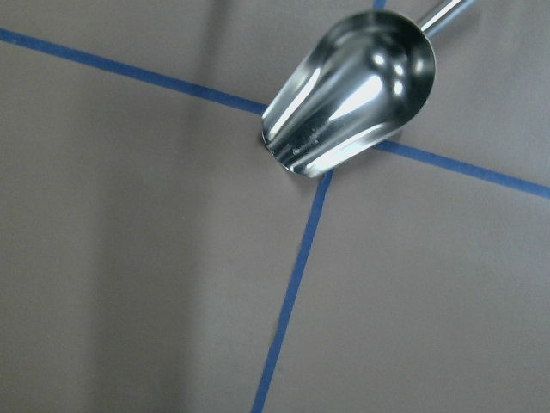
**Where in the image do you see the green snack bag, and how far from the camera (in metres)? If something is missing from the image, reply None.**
None

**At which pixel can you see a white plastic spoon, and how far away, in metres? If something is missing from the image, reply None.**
None

